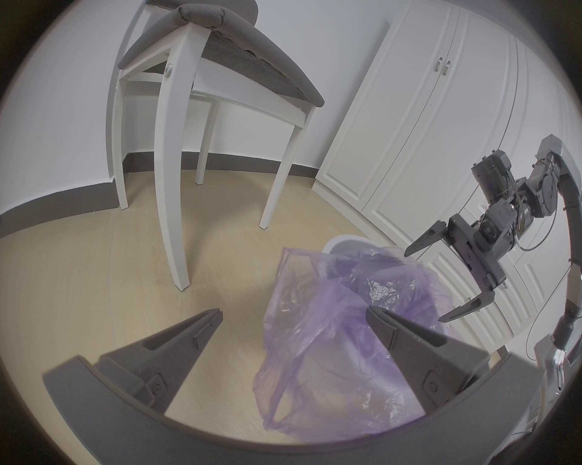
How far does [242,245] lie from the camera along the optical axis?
463mm

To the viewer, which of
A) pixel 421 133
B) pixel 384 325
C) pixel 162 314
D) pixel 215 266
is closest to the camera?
pixel 384 325

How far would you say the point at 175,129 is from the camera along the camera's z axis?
12.4 centimetres

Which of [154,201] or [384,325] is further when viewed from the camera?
[154,201]

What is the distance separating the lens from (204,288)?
32.0 cm

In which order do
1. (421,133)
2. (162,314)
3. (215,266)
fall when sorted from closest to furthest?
1. (162,314)
2. (215,266)
3. (421,133)

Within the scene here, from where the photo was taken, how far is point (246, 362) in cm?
24.0

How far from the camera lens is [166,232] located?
0.641 feet

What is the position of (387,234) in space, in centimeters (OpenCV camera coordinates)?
(51.8, 0.8, 76.6)

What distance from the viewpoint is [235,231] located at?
1.628 feet

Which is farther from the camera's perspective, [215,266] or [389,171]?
[389,171]

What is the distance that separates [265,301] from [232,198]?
461 mm

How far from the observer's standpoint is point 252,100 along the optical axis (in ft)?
0.591

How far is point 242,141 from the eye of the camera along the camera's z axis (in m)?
0.773

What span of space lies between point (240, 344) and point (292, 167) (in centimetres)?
113.3

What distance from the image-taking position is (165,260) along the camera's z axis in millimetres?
322

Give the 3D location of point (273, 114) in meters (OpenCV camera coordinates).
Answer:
(-0.031, -0.212, 0.241)

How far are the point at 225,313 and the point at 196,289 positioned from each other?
8.6cm

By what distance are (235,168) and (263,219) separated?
505 mm

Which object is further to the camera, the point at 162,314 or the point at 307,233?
the point at 307,233

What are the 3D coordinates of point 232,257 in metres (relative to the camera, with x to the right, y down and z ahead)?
(-0.162, 0.068, 0.416)

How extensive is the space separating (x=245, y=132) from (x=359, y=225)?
0.834 m

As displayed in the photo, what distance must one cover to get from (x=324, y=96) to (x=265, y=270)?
44.33 inches
